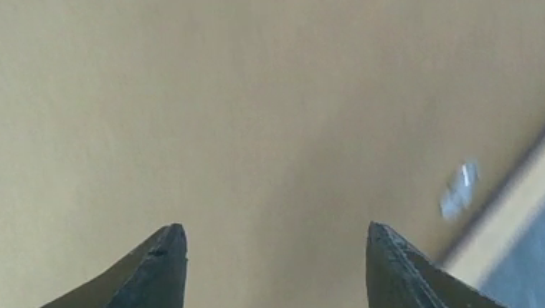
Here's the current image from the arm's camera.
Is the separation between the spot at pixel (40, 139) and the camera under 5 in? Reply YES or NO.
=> NO
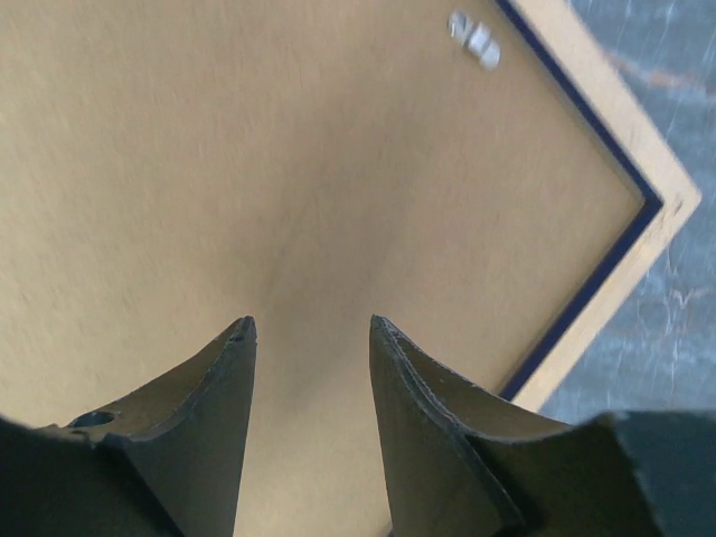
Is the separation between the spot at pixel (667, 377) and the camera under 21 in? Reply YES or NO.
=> YES
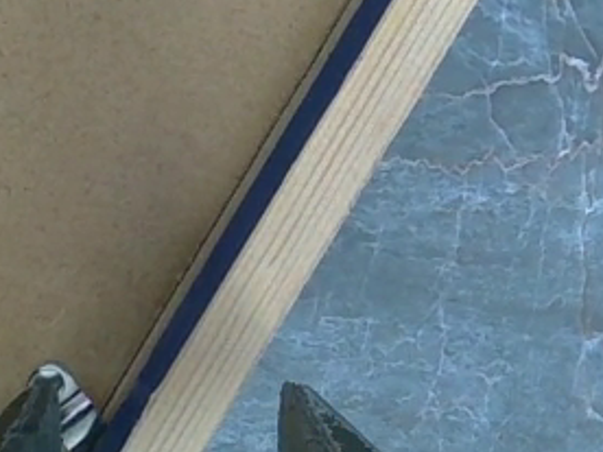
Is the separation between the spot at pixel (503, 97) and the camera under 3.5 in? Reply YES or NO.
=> NO
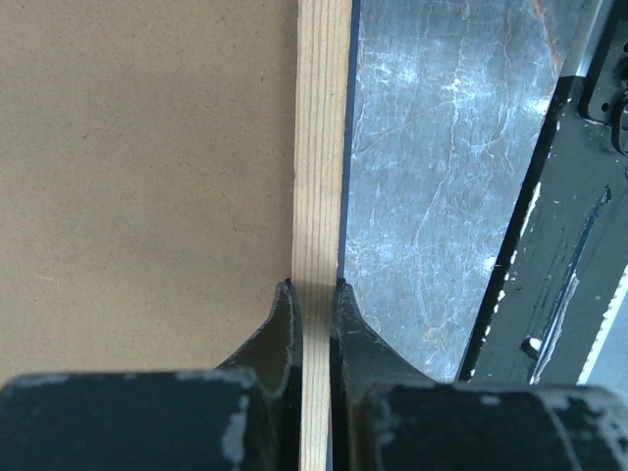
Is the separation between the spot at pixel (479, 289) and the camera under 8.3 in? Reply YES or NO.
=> NO
